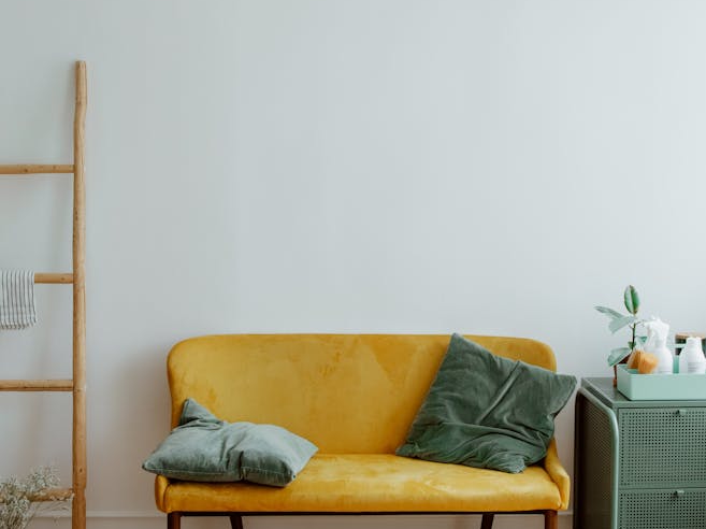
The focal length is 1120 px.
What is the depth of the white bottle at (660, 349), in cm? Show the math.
Edge pixels: (654, 318), (661, 374)
Actual size: about 17.8 cm
Size in pixels = sqrt((661 - 654)^2 + (374 - 318)^2) = 56 px
Depth = focal length * actual size / size in pixels = 1120 * 17.8 / 56 = 356.0 cm
